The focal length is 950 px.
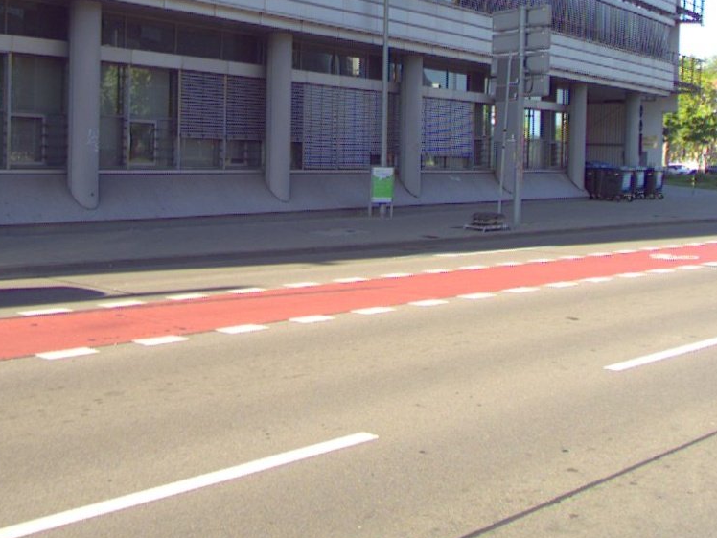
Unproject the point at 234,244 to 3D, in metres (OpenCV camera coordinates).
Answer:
(-2.17, -0.41, 16.56)

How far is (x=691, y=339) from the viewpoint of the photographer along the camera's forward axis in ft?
30.2

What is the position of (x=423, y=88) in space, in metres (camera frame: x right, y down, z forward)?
(1.80, -4.92, 27.33)

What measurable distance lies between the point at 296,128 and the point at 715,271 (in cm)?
1150

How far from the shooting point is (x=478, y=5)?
28593mm

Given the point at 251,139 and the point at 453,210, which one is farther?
the point at 453,210

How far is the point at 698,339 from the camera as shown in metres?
9.11

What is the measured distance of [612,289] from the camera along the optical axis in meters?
12.7

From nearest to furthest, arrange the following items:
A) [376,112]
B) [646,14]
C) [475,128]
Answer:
[376,112]
[475,128]
[646,14]

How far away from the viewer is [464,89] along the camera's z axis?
1203 inches

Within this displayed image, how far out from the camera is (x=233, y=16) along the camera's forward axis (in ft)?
66.9

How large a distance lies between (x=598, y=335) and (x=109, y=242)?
29.5 feet

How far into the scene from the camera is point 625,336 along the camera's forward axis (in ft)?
30.1

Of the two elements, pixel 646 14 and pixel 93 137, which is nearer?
pixel 93 137

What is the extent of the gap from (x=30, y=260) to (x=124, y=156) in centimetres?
669

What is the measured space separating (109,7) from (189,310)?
10.8 metres

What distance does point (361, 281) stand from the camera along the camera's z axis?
1287 centimetres

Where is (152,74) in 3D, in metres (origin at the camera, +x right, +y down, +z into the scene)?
(-4.48, -4.07, 20.19)

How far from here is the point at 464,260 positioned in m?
16.1

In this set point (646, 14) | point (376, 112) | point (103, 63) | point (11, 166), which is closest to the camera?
point (11, 166)

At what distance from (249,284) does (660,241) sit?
11472 mm

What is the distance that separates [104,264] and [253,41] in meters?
10.0

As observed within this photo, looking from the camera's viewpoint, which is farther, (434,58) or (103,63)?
(434,58)
